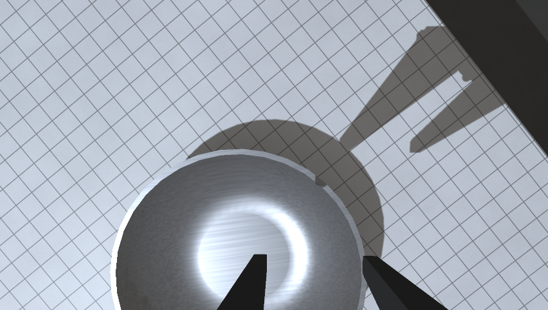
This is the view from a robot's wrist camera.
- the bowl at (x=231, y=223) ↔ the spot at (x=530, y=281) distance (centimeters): 20.1
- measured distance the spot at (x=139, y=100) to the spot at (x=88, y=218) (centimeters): 8.6
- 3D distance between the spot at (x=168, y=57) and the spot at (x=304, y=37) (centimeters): 9.0
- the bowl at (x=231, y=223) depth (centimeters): 24.5
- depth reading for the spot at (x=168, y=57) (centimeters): 24.5
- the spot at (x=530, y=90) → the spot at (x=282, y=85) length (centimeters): 107.2
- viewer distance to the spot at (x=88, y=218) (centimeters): 25.0
